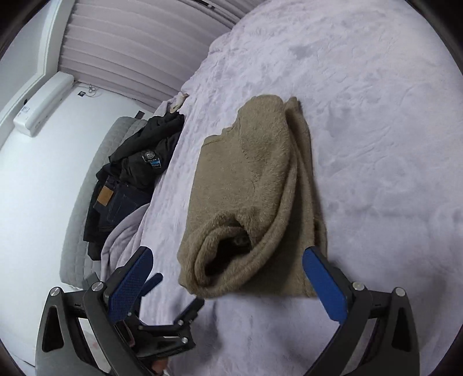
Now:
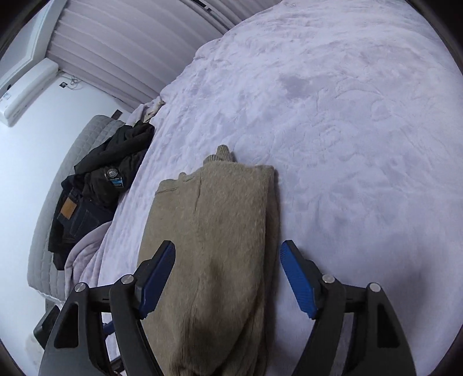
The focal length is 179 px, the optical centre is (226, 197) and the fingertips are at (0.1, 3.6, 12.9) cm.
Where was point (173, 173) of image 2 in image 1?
[214, 133]
